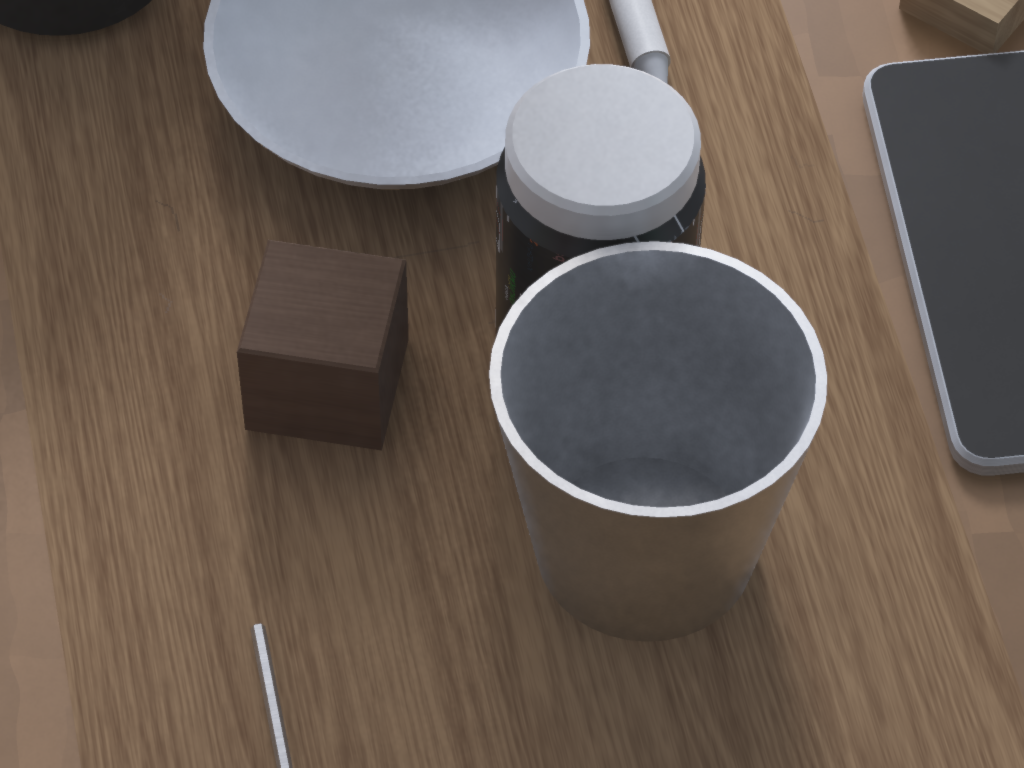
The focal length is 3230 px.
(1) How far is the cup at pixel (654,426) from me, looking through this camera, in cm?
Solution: 95.5 centimeters
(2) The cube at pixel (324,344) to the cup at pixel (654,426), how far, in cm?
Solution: 10.1 centimeters
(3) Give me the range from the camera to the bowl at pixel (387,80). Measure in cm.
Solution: 104.9 centimeters
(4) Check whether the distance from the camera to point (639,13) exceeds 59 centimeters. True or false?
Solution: True
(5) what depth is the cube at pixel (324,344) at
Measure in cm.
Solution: 94.1 centimeters
